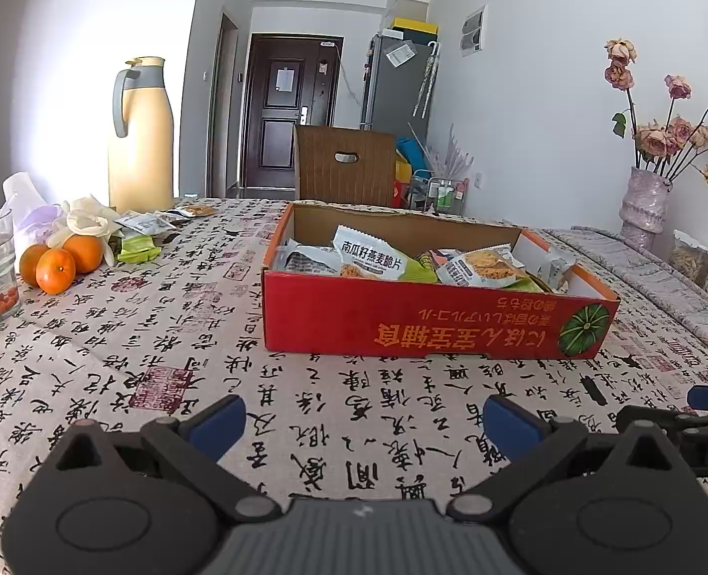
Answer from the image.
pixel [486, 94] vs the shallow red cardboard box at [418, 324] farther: Pixel [486, 94].
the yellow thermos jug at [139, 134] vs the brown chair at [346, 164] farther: The brown chair.
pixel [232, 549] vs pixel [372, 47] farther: Pixel [372, 47].
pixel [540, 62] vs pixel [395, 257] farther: Pixel [540, 62].
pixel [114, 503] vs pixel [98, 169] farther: Pixel [98, 169].
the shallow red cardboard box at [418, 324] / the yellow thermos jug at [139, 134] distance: 600 millimeters.
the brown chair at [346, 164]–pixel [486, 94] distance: 1224 millimeters.
